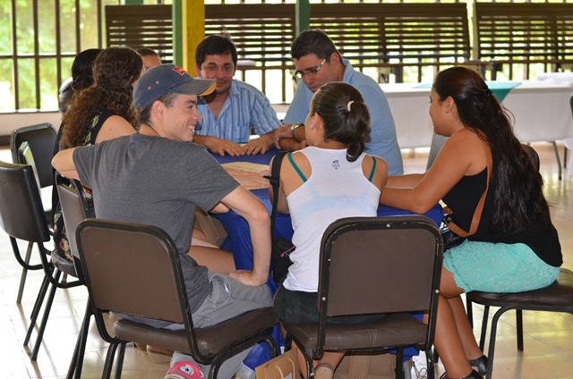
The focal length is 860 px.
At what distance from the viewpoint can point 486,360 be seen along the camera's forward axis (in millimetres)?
3199

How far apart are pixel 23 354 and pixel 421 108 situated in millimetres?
4915

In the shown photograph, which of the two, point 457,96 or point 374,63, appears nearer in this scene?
point 457,96

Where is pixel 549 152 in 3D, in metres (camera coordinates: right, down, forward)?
(3.00, -0.42, 9.77)

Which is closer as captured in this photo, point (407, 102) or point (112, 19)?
point (407, 102)

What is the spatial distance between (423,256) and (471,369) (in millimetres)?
695

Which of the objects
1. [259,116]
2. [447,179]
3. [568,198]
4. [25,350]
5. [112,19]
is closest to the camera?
[447,179]

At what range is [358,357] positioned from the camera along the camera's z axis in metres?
3.12

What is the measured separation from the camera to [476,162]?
2.93m

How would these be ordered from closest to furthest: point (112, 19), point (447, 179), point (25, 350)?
point (447, 179) < point (25, 350) < point (112, 19)

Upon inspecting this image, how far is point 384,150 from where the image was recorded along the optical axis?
151 inches

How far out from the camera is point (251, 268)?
298 centimetres

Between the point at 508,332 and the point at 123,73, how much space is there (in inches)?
82.8

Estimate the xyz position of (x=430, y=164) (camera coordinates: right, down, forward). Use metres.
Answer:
(0.75, -0.13, 4.48)

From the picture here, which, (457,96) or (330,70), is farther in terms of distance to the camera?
(330,70)

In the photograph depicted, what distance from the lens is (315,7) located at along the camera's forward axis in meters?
11.4

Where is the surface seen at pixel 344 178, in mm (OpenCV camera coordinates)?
(179, -35, 2656)

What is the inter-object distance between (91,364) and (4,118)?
7700mm

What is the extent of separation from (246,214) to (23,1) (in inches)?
371

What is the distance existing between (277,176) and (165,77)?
1.54ft

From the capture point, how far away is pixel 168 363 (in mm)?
3545

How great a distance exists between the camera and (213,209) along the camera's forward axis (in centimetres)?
278

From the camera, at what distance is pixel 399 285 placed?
247 centimetres
